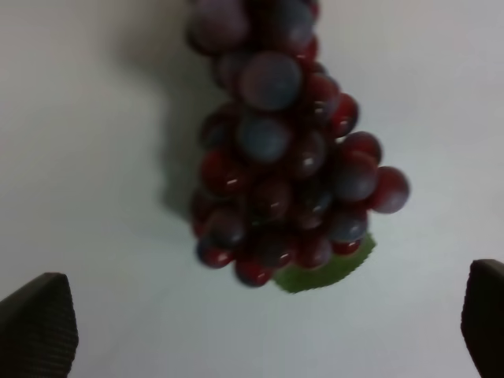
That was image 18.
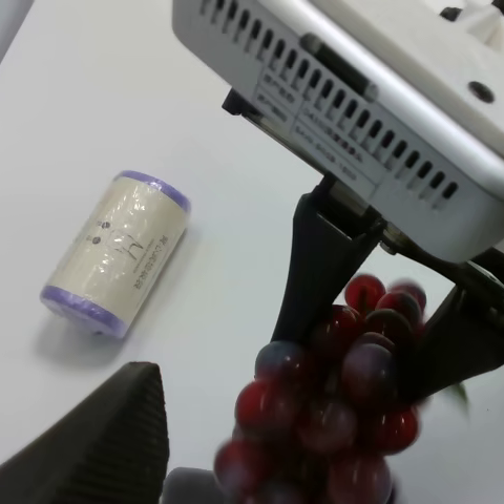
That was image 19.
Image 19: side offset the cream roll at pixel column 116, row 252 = Left 6.0 inches
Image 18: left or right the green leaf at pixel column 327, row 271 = Right
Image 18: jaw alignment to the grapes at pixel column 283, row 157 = Right 0.3 inches / up 0.6 inches
